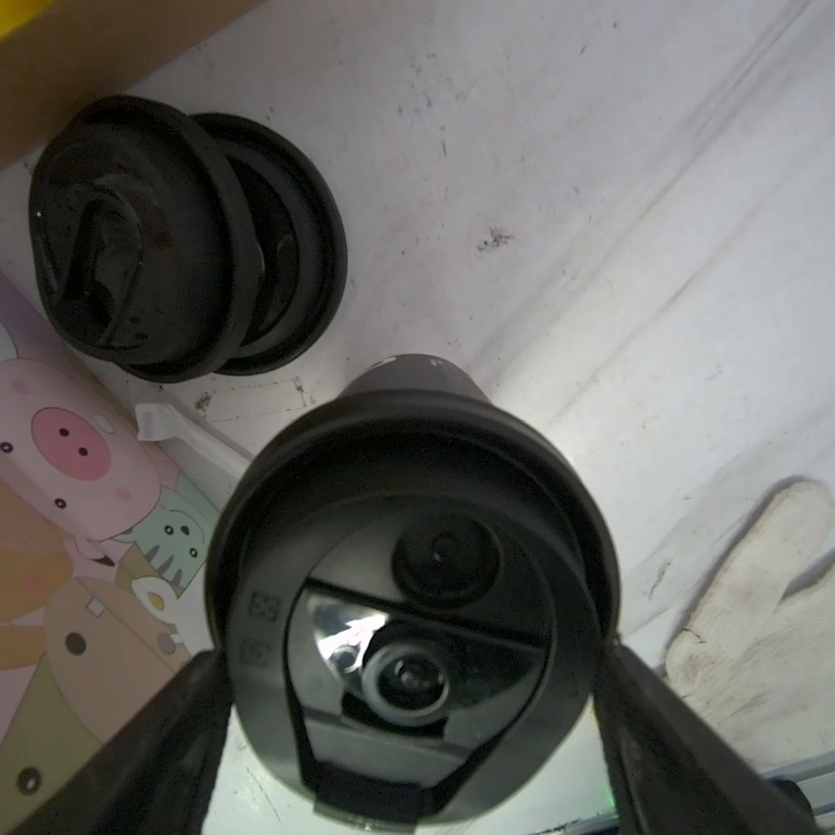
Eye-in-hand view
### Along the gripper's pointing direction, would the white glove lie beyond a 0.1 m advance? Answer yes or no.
no

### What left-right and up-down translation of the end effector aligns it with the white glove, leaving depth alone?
0.202 m right and 0.125 m down.

